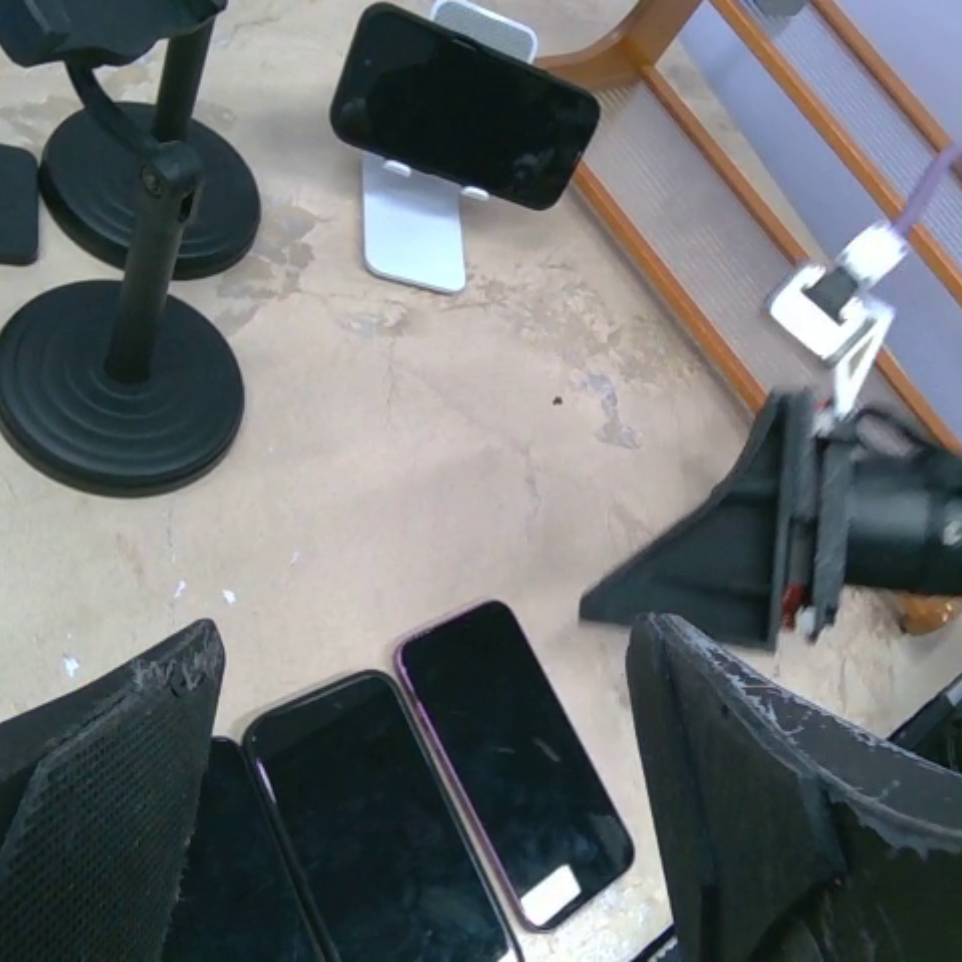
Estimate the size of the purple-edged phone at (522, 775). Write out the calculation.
Actual size ≈ 14.5 cm
Endpoints: (445, 622), (586, 901)
Size in the image = sqrt((586 - 445)^2 + (901 - 622)^2) = 313 px
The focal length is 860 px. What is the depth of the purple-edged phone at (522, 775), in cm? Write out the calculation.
Distance = focal length * actual size / size in the image = 860 * 14.5 / 313 = 39.8 cm
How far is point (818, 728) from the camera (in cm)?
9.6
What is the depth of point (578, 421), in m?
0.54
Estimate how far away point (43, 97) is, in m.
0.46
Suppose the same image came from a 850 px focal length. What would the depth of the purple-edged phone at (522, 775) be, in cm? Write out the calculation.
Distance = focal length * actual size / size in the image = 850 * 14.5 / 313 = 39.4 cm
